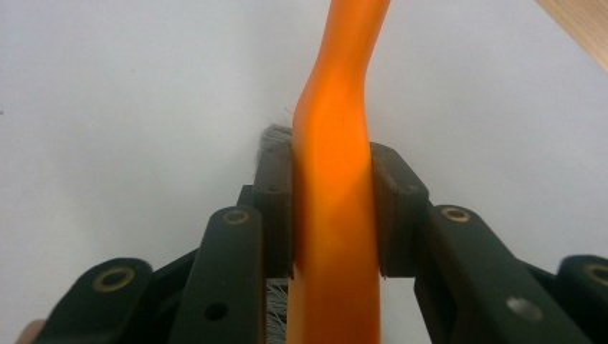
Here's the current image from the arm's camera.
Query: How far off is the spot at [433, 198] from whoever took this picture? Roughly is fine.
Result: 15 centimeters or so.
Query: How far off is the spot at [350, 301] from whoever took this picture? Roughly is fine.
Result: 8 centimeters or so.
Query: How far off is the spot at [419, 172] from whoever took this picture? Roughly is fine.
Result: 16 centimeters or so.
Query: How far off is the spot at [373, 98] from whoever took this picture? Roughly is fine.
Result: 17 centimeters or so.
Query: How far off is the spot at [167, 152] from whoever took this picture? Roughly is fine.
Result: 16 centimeters or so.
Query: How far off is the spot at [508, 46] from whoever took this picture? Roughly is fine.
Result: 18 centimeters or so.
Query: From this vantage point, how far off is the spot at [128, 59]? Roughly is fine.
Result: Roughly 17 centimeters.
